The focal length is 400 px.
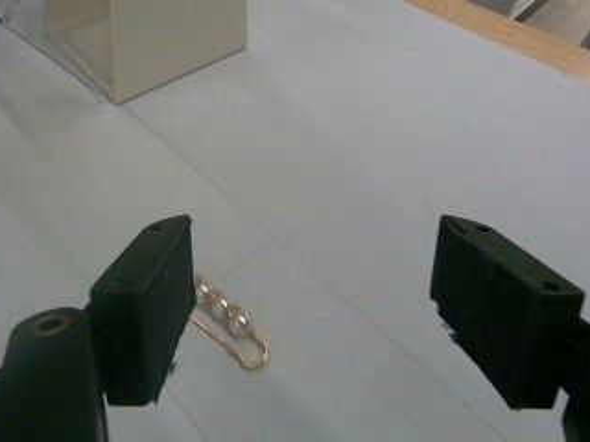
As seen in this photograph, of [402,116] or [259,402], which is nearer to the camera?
[259,402]

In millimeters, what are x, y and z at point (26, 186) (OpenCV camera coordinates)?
(-167, -21, 241)

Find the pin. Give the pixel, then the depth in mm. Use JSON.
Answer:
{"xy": [227, 323], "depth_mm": 197}

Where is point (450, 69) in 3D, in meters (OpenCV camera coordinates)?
(0.131, -0.128, 0.342)

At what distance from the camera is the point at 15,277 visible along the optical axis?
0.20m

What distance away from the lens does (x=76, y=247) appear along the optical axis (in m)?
0.22

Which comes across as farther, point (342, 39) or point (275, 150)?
point (342, 39)

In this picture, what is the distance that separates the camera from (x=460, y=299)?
0.291 ft

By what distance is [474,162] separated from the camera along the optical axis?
0.915 feet

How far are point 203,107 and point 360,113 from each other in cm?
11.7

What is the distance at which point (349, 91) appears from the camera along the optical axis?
317mm

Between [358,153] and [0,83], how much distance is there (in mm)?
278

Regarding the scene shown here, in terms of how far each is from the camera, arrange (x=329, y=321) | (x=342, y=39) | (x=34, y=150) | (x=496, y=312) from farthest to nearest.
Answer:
1. (x=342, y=39)
2. (x=34, y=150)
3. (x=329, y=321)
4. (x=496, y=312)

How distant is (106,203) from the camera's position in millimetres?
238

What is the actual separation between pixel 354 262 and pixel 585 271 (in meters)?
0.13

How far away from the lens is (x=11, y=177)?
244 millimetres

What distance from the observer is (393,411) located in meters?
0.18

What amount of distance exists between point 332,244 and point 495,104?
19.1 cm
